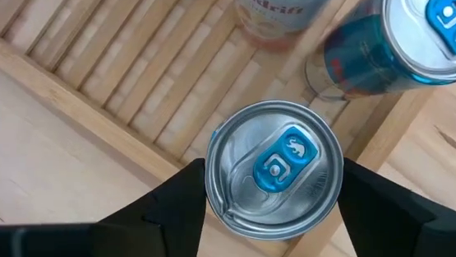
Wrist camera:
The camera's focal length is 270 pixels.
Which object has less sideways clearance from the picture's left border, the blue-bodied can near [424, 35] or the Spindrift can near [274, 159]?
the Spindrift can
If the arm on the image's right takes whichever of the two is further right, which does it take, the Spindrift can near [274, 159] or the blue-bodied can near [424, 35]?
the blue-bodied can
